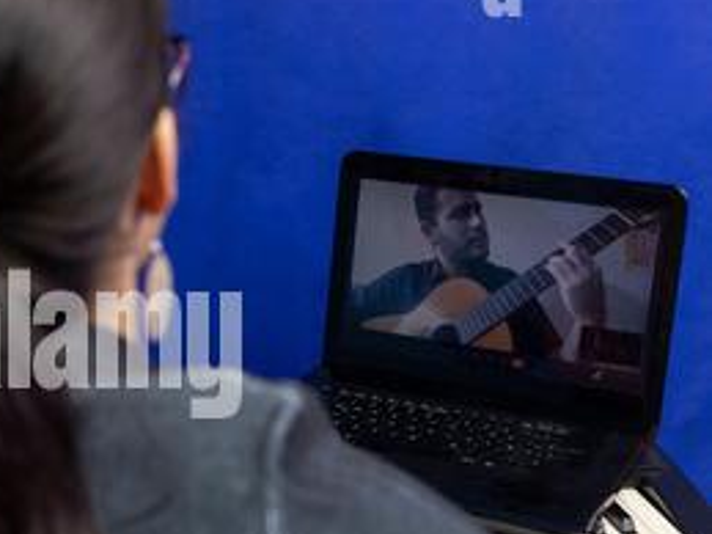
Q1. From this vantage point, how far off is the laptop keyboard @ <452, 430> in m?
A1. 2.46 meters.

Q2. Range to pixel <603, 284> in m?
A2. 2.41 meters.

Q3. Is the screen bezel nearer than 3.8 meters to the camera or not? True or false?
A3. True.

Q4. How far off is the laptop computer from whoever took this picture in m?
A4. 2.47 meters.

Q5. Give the depth of pixel <405, 4> relative to the camera. Give it in m.
A5. 2.47 meters.

Q6. depth from camera for pixel <441, 37>
Give it in m.
A6. 2.49 meters.

Q7. I want to know how far pixel <306, 312> is from the camera. Give it in m.
A7. 2.62 meters.

